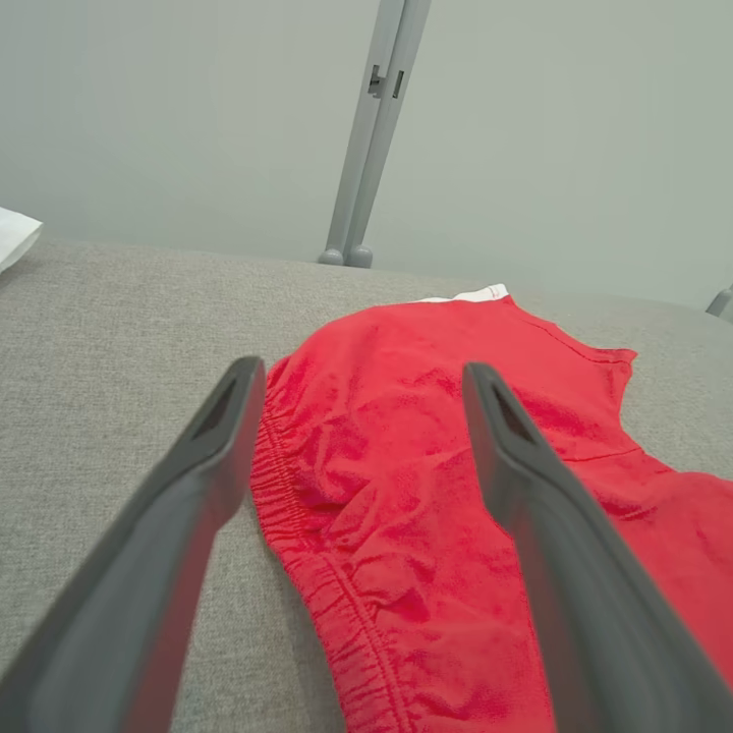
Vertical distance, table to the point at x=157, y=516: 0.13 m
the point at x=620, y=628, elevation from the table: 0.14 m
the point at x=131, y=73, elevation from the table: 0.05 m
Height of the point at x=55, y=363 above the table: 0.00 m
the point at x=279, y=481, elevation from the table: 0.02 m
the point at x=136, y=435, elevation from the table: 0.00 m
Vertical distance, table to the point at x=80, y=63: 0.05 m
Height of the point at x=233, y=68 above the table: 0.07 m
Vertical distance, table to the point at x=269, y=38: 0.11 m
